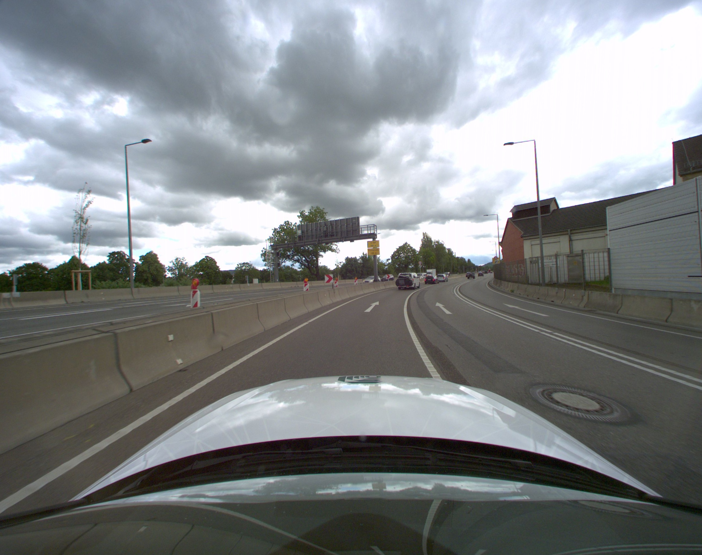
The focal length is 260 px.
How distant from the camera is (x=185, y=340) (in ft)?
15.5

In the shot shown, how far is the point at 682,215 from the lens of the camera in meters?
9.70

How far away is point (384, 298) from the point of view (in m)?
18.7

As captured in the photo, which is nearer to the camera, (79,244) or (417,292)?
(79,244)

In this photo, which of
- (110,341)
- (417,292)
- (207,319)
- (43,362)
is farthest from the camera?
(417,292)

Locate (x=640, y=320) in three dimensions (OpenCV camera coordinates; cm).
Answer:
(1016, 156, 939)

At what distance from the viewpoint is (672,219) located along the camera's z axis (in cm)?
1009

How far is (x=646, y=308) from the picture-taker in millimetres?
9929

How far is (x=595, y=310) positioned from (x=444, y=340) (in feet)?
33.8

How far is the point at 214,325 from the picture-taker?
557cm

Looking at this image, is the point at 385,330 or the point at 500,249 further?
the point at 500,249

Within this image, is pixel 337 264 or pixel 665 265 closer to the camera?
pixel 665 265

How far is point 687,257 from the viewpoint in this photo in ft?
31.5

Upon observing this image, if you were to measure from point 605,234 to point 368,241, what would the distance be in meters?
20.4

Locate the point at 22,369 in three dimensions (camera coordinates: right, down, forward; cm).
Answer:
(-326, 91, 257)

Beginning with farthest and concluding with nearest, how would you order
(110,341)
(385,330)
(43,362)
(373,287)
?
1. (373,287)
2. (385,330)
3. (110,341)
4. (43,362)

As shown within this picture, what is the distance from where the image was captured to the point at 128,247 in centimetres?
1898

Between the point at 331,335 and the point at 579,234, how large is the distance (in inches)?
1107

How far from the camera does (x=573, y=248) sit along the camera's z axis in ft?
81.1

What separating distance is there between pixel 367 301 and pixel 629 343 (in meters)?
11.6

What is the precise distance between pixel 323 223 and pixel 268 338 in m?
28.2

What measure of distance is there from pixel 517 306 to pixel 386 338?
1065 cm

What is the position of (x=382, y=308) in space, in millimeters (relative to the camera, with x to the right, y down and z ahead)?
(1298, 1576, 12913)
